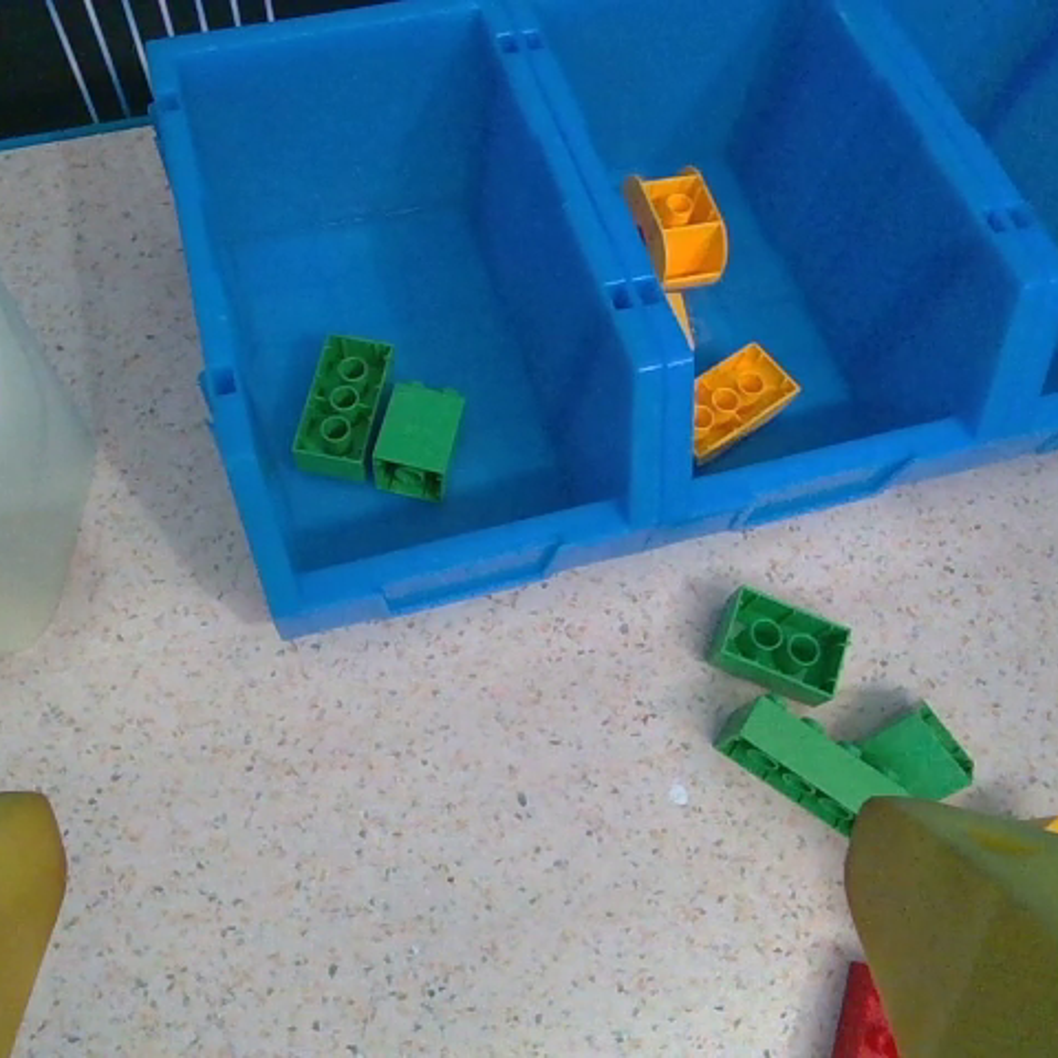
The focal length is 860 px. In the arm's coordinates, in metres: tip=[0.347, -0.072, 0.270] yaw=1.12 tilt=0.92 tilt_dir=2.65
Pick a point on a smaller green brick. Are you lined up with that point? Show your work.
Smaller green brick: pixel (417, 441)
Spot straight below the gripper: (416, 907)
Offset right in the image ≈ -0.005 m
Offset up in the image ≈ 0.182 m
Image right, in the arm's axes = (cos(yaw), sin(yaw)) = (cos(1.12), sin(1.12)) = (0.436, 0.900)
Image up, in the arm's axes = (-sin(yaw), cos(yaw)) = (-0.900, 0.436)
Move = offset right * image right + offset up * image up = -0.005 * (0.436, 0.900) + 0.182 * (-0.900, 0.436) = (-0.166, 0.075) m
Target = tip + move = (0.347, -0.072) + (-0.166, 0.075) = (0.181, 0.003) m
Length of the move = sqrt((-0.166)^2 + 0.075^2) = 0.182 m
Lined up (within 0.02 m)? 0.182 >= 0.02, so no
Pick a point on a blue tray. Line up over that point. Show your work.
Blue tray: pixel (397, 175)
Spot straight below the gripper: (416, 907)
Offset right in the image ≈ -0.019 m
Offset up in the image ≈ 0.340 m
Image right, in the arm's axes = (cos(yaw), sin(yaw)) = (cos(1.12), sin(1.12)) = (0.436, 0.900)
Image up, in the arm's axes = (-sin(yaw), cos(yaw)) = (-0.900, 0.436)
Move = offset right * image right + offset up * image up = -0.019 * (0.436, 0.900) + 0.340 * (-0.900, 0.436) = (-0.314, 0.131) m
Target = tip + move = (0.347, -0.072) + (-0.314, 0.131) = (0.033, 0.059) m
Length of the move = sqrt((-0.314)^2 + 0.131^2) = 0.340 m
Lined up before moving (within 0.02 m)? 0.340 >= 0.02, so no
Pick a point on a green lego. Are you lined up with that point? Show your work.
Green lego: pixel (353, 373)
Spot straight below the gripper: (416, 907)
Offset right in the image ≈ -0.036 m
Offset up in the image ≈ 0.228 m
Image right, in the arm's axes = (cos(yaw), sin(yaw)) = (cos(1.12), sin(1.12)) = (0.436, 0.900)
Image up, in the arm's axes = (-sin(yaw), cos(yaw)) = (-0.900, 0.436)
Move = offset right * image right + offset up * image up = -0.036 * (0.436, 0.900) + 0.228 * (-0.900, 0.436) = (-0.221, 0.067) m
Target = tip + move = (0.347, -0.072) + (-0.221, 0.067) = (0.126, -0.005) m
Length of the move = sqrt((-0.221)^2 + 0.067^2) = 0.231 m
Lined up (within 0.02 m)? 0.231 >= 0.02, so no
